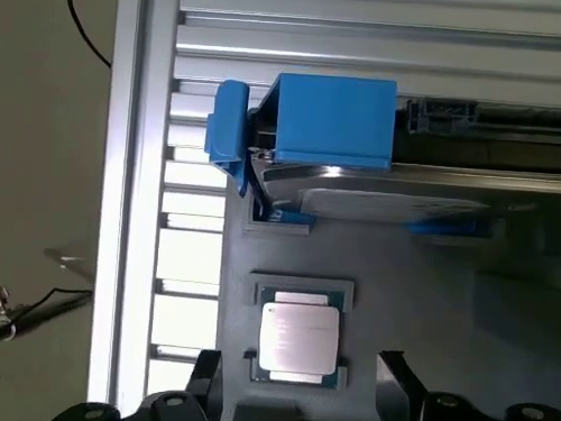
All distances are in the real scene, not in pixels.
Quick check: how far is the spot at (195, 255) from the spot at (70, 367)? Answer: 101.6 cm.
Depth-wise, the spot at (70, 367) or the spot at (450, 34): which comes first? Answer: The spot at (450, 34).
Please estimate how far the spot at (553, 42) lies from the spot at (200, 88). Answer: 20.1 cm.
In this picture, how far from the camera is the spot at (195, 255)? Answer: 25.5 cm.
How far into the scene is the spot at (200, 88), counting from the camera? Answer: 26.2 cm.
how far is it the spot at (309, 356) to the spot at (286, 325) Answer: 2.0 cm.
